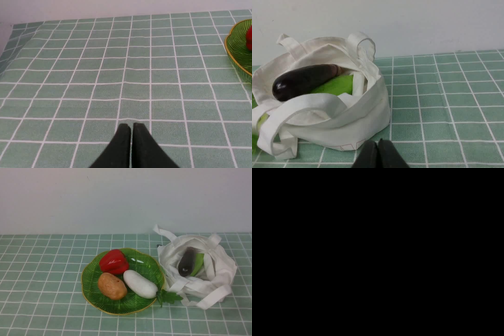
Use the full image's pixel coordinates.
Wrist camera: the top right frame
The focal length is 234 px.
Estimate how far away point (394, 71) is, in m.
0.54
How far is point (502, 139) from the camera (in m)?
0.35
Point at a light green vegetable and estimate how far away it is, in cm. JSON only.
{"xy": [336, 84], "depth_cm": 42.6}
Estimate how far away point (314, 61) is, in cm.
44.7
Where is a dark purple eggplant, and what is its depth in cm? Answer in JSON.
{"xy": [303, 80], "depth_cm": 37.1}
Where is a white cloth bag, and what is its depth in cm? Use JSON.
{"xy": [354, 118], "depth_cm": 31.4}
